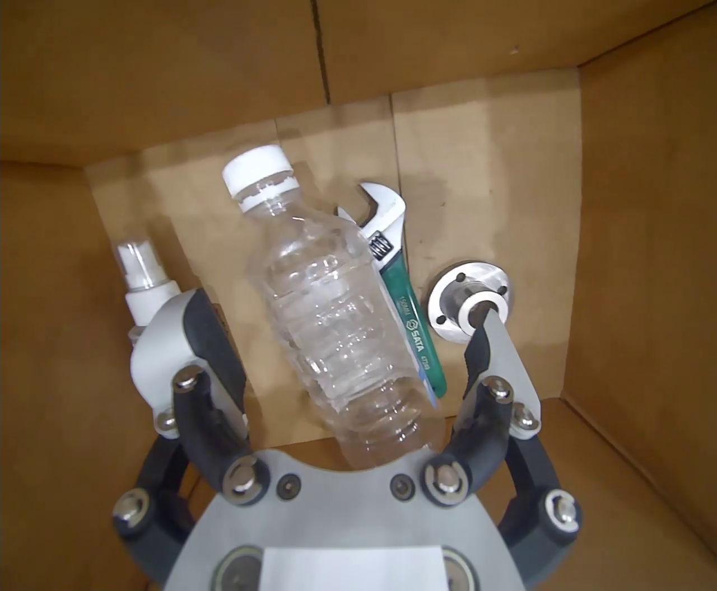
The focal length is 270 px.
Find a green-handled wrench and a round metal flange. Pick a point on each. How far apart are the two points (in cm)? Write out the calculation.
Green-handled wrench: pixel (382, 230), depth ≈ 15.5 cm
Round metal flange: pixel (461, 288), depth ≈ 16.6 cm
Difference in the image plane ≈ 6.1 cm
Depth difference = 16.6 - 15.5 = 1.1 cm
Straight-line distance = √(difference in the image plane² + depth difference²) = √(6.1² + 1.1²) = 6.2 cm
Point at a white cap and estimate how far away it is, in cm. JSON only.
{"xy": [260, 163], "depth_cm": 11.2}
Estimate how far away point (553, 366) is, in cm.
19.7
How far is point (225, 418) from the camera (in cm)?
7.7
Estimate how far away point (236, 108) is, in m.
0.12
